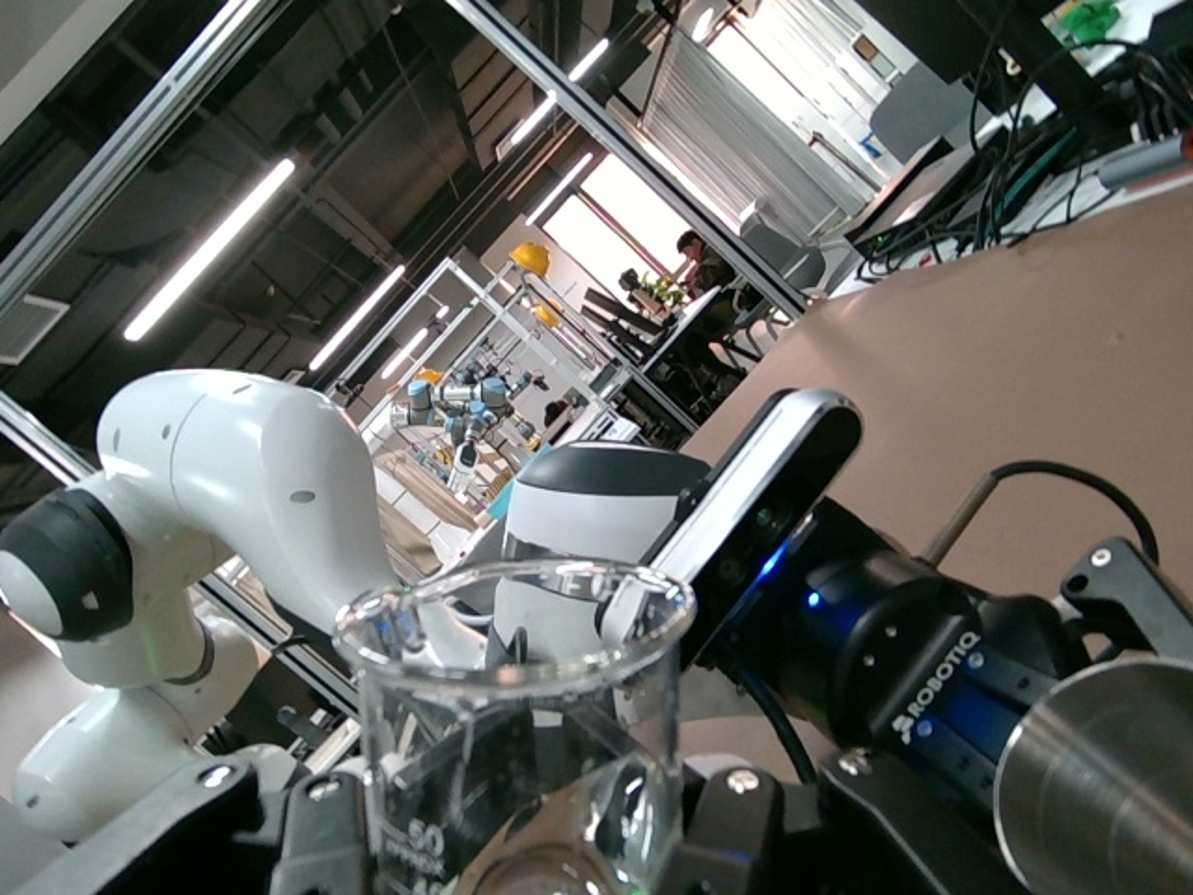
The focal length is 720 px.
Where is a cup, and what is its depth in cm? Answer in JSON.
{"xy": [519, 681], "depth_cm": 9.1}
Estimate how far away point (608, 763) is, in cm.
9.6
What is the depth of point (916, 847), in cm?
8.8
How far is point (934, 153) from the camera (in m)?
1.290
